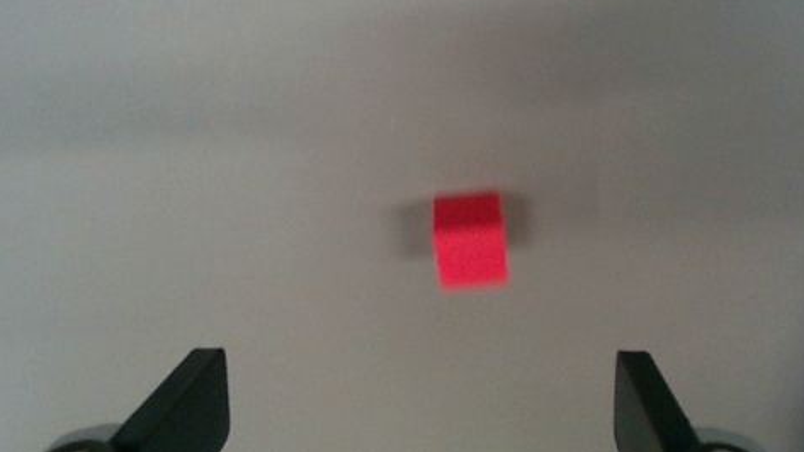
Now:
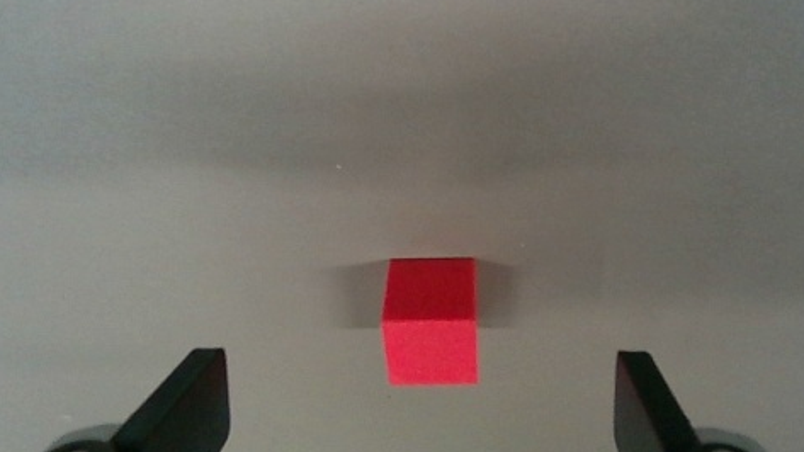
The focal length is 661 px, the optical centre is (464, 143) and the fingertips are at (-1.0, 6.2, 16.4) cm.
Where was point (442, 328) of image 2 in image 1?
[479, 235]
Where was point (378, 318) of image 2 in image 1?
[428, 241]
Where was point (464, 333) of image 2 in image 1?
[497, 239]
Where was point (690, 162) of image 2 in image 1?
[668, 100]
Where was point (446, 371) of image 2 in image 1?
[484, 272]
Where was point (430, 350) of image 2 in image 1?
[471, 255]
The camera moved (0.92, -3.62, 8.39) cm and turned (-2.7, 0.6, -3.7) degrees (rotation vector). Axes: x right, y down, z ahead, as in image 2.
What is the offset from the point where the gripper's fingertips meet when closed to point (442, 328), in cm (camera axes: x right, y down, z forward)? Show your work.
Same point in image 1: (479, 235)
Lens distortion: small
Corrected for the turn = (479, 235) rotated by (2.7, -0.6, 3.7) degrees = (467, 204)
Disparity in y = 204 - 328 = -124 px
Pixels from centre = 204 - 143 = 61 px
Depth = (focal length * move down - pixels from centre * move ahead) / disparity = (661 * (-3.62) - 61 * 8.39) / (-124) = (-2392.82 - 511.79) / (-124) = -2904.61 / (-124) = 23.4 cm
Right of the camera = (x - centre x) * depth / focal length = (442 - 464) * 23.4 / 661 = -0.8 cm
Down from the camera = (y - centre y) * depth / focal length = (328 - 143) * 23.4 / 661 = 6.5 cm
Offset = (right, down, depth) - fingertips = (-0.8, 6.5, 23.4) - (-1.0, 6.2, 16.4) = (0.2, 0.3, 7.0) cm
If I closed now, would that point be between the fingertips? no
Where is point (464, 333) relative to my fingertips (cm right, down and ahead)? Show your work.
Same point in image 1: (497, 239)
Lens distortion: small
Corrected for the turn = (497, 239) rotated by (2.7, -0.6, 3.7) degrees = (485, 209)
Disparity in y = 209 - 333 = -124 px
Pixels from centre = 209 - 143 = 66 px
Depth = (focal length * move down - pixels from centre * move ahead) / disparity = (661 * (-3.62) - 66 * 8.39) / (-124) = (-2392.82 - 553.74) / (-124) = -2946.56 / (-124) = 23.8 cm
Right of the camera = (x - centre x) * depth / focal length = (464 - 464) * 23.8 / 661 = 0.0 cm
Down from the camera = (y - centre y) * depth / focal length = (333 - 143) * 23.8 / 661 = 6.8 cm
Offset = (right, down, depth) - fingertips = (0.0, 6.8, 23.8) - (-1.0, 6.2, 16.4) = (1.0, 0.6, 7.4) cm
If I closed now, would that point be between the fingertips? no
